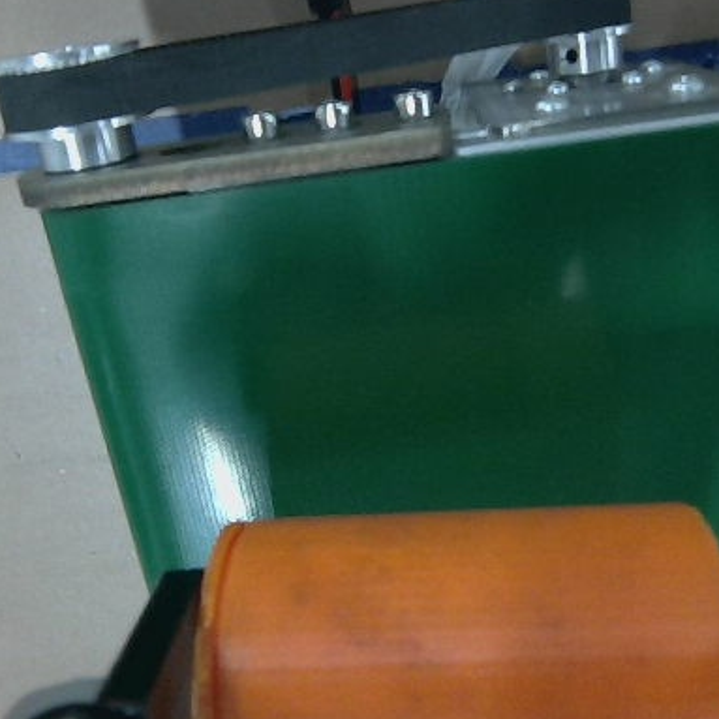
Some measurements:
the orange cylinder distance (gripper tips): 3.6cm.
